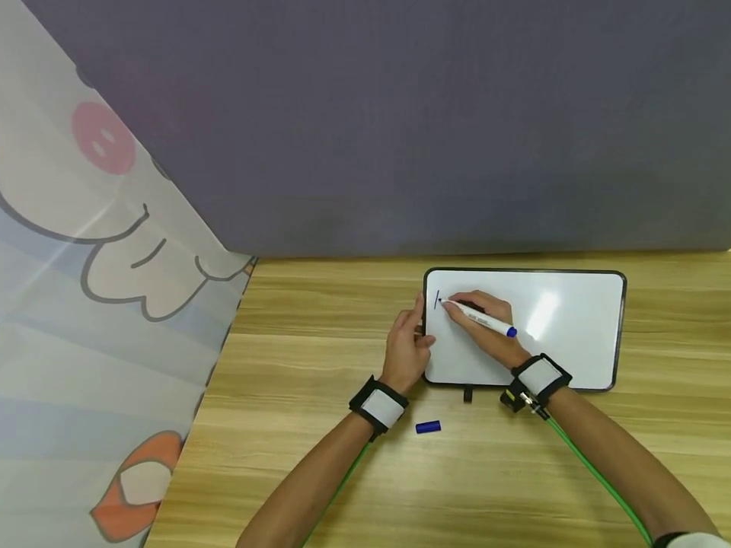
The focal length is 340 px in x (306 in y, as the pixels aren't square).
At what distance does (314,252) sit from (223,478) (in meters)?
0.437

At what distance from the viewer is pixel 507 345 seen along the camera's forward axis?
444 millimetres

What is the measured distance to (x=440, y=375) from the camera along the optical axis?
52.8 cm

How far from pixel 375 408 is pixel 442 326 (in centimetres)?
17.2

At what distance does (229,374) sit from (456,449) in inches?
15.71

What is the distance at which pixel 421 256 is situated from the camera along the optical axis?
0.683 m

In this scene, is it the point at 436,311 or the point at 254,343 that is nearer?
the point at 436,311

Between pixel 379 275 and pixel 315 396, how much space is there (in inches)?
10.52

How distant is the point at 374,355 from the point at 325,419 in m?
0.134

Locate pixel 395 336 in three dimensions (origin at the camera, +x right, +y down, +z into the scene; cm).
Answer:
(4.3, 9.8, 48.3)

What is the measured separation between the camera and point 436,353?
0.532m

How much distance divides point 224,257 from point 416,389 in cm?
42.7

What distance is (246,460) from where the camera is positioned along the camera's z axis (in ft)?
1.792

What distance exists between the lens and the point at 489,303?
464 mm

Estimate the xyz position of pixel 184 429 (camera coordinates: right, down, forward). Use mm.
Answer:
(-281, 270, 579)

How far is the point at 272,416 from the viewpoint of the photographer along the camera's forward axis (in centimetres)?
57.4

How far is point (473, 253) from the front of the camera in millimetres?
674

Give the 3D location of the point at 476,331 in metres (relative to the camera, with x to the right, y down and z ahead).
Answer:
(0.153, 0.087, 0.457)

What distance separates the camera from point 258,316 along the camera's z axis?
687 mm
